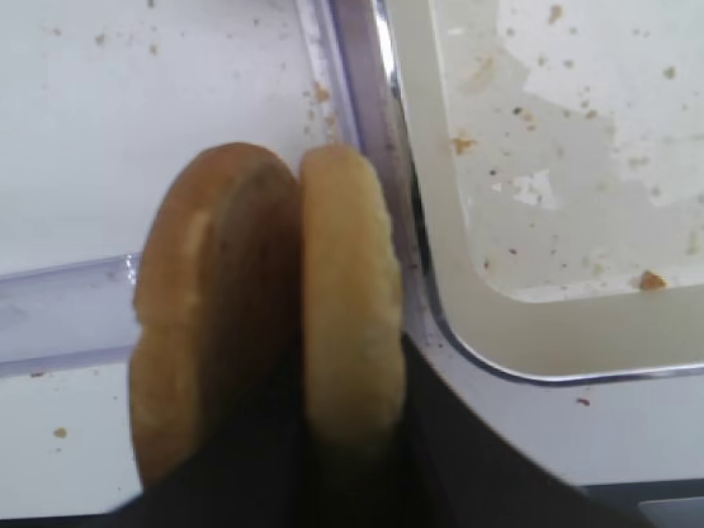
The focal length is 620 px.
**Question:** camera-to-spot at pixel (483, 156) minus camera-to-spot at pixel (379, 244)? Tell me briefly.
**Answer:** Roughly 7.1 cm farther from the camera.

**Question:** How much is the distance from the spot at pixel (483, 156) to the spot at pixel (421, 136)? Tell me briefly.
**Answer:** Just about 1.7 cm.

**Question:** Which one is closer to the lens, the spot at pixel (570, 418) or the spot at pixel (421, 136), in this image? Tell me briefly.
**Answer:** Pretty sure it's the spot at pixel (421, 136).

